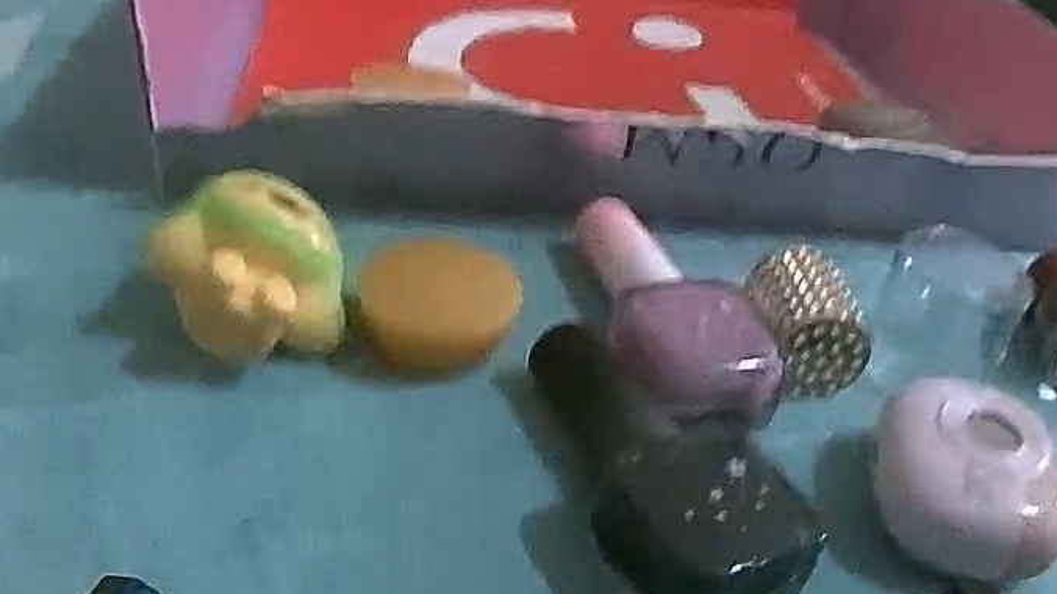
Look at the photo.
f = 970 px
(1) In an unmirrored copy of the camera image, which side of the yellow-green toy would the orange disc appear on: right or left?
A) left
B) right
Solution: B
(2) Laying a cloth over one half of the frame, left or right, which half leaves the yellow-green toy uncovered?
A) left
B) right
Solution: B
(3) If the arm slides the purple nail polish to the left in the image, does that move it away from or toward the orange disc?
A) away from
B) toward
Solution: B
(4) Which side should I shove the pink case at (973, 475) from, right or left, so it slides out of the frame across the closer side edge?
A) right
B) left
Solution: B
